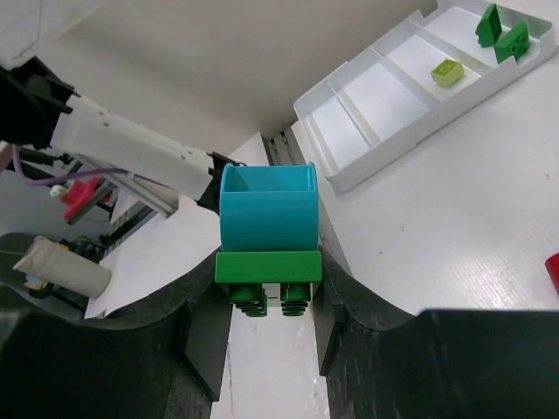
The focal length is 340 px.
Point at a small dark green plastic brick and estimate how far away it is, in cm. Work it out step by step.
Pixel: (513, 44)
Edge pixels: (505, 35), (523, 55)
Size in pixels = √((523 - 505)² + (55 - 35)²) = 27 px
Real size ≈ 3.5 cm
Depth = focal length · real size / size in pixels = 340 · 3.5 / 27 = 44.1 cm
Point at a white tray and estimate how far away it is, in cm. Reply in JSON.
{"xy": [369, 113], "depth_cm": 59.4}
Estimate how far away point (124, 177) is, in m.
0.785
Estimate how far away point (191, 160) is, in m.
0.466
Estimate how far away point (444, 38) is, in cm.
58.2
